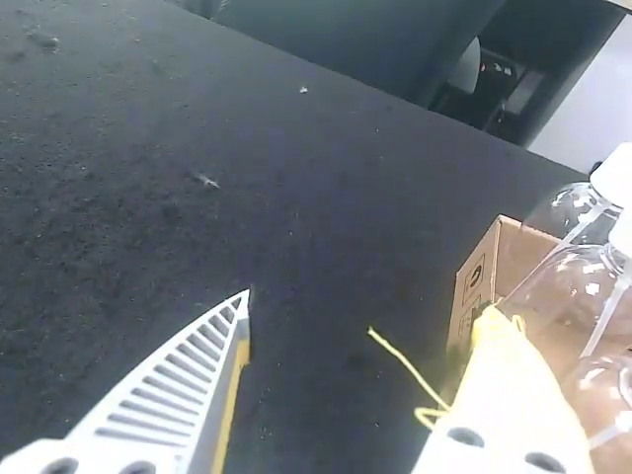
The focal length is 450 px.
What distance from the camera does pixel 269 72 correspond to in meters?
0.391

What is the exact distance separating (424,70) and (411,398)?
513 mm

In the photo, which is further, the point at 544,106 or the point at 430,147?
the point at 544,106

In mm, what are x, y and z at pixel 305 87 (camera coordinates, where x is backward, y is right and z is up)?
(-389, 2, 125)

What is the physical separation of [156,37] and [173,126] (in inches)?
4.98

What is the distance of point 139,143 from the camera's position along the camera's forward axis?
289mm

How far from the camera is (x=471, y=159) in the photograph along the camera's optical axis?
1.242 feet

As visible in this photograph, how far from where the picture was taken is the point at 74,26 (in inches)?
14.38

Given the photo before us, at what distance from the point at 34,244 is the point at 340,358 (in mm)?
161

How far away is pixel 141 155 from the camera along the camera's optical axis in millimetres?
282

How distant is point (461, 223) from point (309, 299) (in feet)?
0.455

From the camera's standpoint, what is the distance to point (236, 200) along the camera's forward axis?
0.276 meters

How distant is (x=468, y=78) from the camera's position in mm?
893

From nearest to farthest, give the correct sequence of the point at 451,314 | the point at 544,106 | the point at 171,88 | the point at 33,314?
the point at 33,314 < the point at 451,314 < the point at 171,88 < the point at 544,106

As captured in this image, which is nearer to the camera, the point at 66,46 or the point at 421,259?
the point at 421,259

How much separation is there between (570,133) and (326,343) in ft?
5.952

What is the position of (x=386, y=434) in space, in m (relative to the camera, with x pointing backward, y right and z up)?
(-0.201, 0.037, -0.091)

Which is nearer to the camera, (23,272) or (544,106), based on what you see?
(23,272)

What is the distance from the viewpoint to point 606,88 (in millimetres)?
1551

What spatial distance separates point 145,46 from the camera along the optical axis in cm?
37.0

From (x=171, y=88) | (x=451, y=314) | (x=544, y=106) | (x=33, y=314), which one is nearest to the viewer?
(x=33, y=314)

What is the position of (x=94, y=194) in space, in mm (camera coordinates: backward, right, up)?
(-252, -117, 21)

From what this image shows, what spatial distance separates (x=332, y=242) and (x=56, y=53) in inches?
9.88
